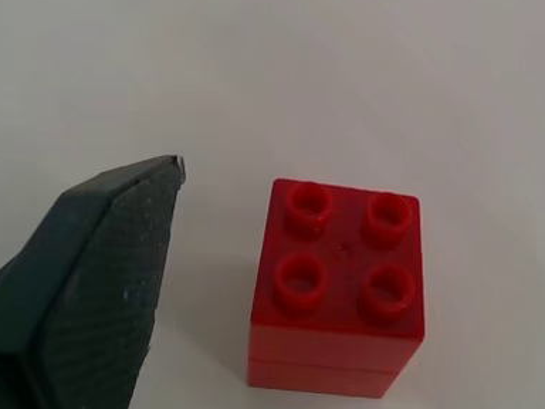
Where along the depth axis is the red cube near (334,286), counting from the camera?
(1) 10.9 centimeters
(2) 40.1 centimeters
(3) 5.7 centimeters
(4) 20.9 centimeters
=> 1
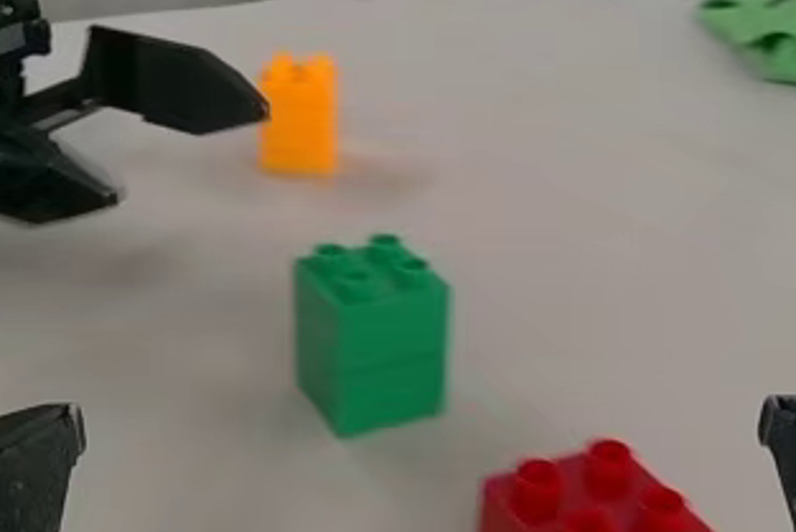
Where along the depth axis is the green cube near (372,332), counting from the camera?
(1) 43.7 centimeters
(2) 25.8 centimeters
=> 2
